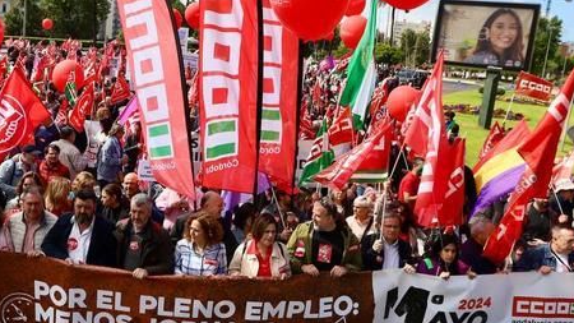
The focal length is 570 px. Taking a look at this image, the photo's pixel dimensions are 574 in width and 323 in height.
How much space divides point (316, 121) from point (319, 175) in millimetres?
8382

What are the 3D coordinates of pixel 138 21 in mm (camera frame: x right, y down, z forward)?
(-1598, -1514, 5929)

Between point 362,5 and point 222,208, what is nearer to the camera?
point 222,208

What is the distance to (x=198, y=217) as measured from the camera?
16.1 ft

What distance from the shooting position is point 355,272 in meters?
5.21

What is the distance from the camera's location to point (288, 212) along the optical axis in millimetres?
6850

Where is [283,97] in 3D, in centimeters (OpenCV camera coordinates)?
(-5, -70, 631)

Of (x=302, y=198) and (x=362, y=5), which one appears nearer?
(x=302, y=198)

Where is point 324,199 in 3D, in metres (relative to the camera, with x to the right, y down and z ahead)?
(0.35, 0.37, 5.92)

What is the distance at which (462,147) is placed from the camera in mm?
7263

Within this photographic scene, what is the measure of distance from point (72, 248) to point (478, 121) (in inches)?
1046

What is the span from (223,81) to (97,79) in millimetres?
11033

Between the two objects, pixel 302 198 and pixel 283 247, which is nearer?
pixel 283 247

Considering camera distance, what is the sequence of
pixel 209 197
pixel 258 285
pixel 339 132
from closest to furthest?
pixel 258 285 → pixel 209 197 → pixel 339 132

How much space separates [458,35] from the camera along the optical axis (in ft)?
106

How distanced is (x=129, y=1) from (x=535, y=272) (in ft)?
15.3

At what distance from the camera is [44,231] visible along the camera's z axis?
16.3 ft

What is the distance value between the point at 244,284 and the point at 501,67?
28.5 metres

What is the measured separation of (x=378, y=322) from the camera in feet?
17.6

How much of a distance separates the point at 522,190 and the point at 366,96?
9.35 ft

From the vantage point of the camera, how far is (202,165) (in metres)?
5.91

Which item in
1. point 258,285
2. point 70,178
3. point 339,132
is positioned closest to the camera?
point 258,285

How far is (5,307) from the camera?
4.67m
